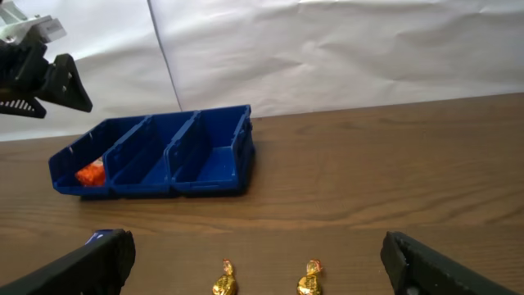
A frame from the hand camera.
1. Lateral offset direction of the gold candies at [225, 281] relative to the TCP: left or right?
left
